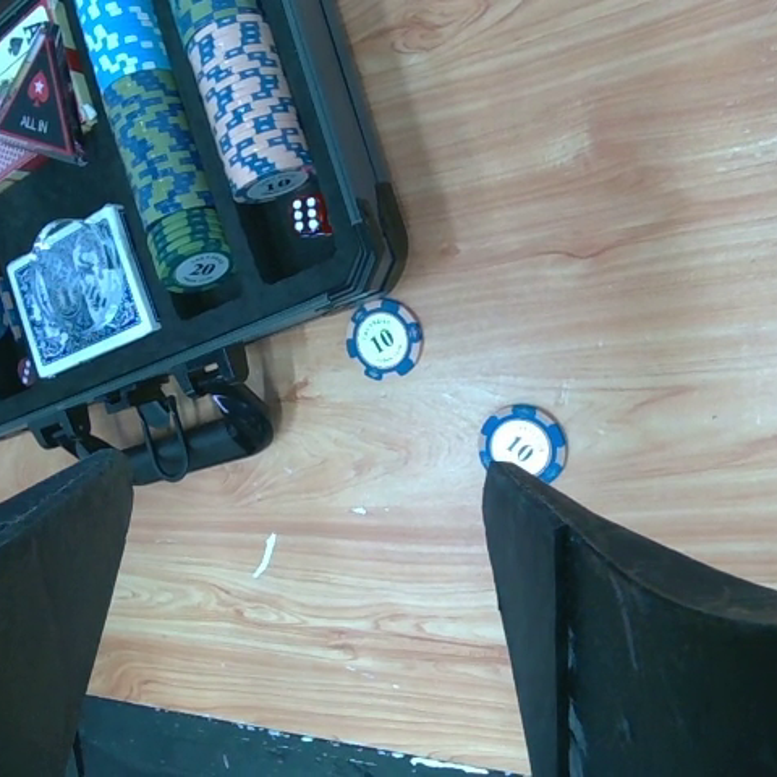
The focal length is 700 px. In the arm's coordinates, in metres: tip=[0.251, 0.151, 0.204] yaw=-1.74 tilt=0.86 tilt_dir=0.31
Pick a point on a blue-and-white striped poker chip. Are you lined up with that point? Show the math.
Blue-and-white striped poker chip: at (522, 433)
Where the gripper would land, going straight down: (522, 370)
Error right in the image ≈ 0.001 m
Error up in the image ≈ -0.028 m
Image right, in the arm's axes = (cos(yaw), sin(yaw)) = (cos(-1.74), sin(-1.74)) = (-0.168, -0.986)
Image up, in the arm's axes = (-sin(yaw), cos(yaw)) = (0.986, -0.168)
Move = error right × image right + error up × image up = 0.001 × (-0.168, -0.986) + (-0.028) × (0.986, -0.168) = (-0.028, 0.004) m
Goal = tip + move = (0.251, 0.151) + (-0.028, 0.004) = (0.223, 0.155) m
Length of the move = √((-0.028)² + 0.004²) = 0.028 m
Lined up (within 0.02 m)? 0.028 ≥ 0.02, so no
